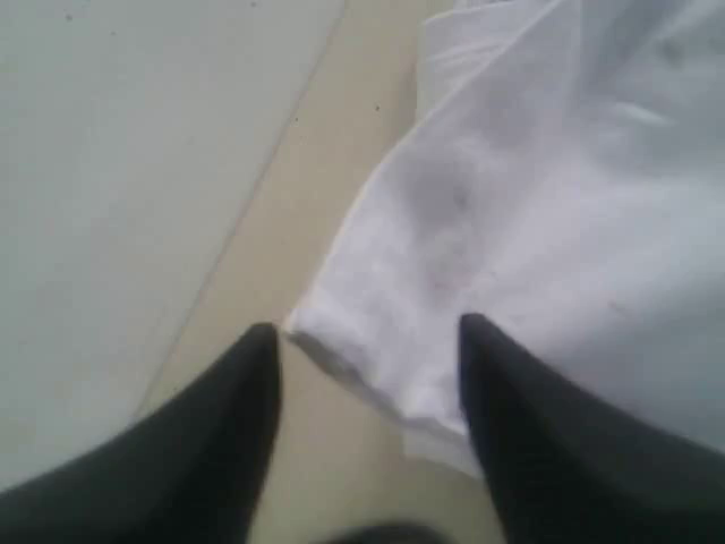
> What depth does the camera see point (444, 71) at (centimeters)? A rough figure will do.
22 cm.
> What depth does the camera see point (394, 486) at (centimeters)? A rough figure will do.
20 cm.
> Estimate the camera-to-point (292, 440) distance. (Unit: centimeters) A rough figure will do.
23 cm.
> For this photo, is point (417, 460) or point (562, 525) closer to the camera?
Point (562, 525).
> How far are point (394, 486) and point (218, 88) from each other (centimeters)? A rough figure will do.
18 cm.
